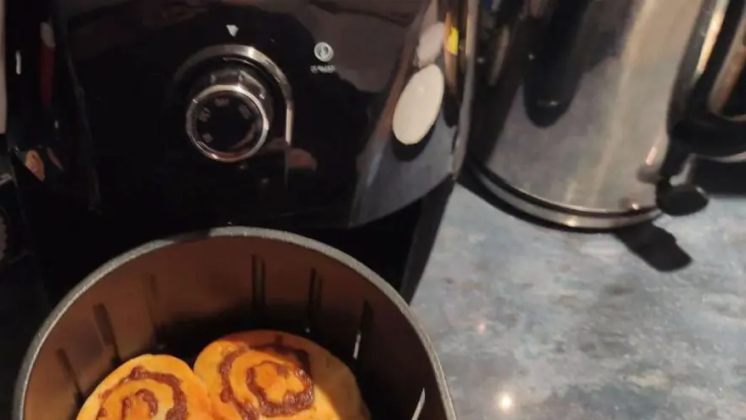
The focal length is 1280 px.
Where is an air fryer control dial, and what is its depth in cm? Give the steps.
Position in the image: (229, 114)
Opposite edges: (218, 160), (240, 65)
Size in pixels = sqrt((240 - 218)^2 + (160 - 65)^2) = 98 px
Real size ≈ 4.5 cm
Distance = focal length * real size / size in pixels = 1280 * 4.5 / 98 = 58.8 cm
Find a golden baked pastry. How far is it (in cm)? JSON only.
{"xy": [280, 397], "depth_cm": 67.9}
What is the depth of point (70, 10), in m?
0.576
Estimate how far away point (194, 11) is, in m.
0.572
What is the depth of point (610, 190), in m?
0.818
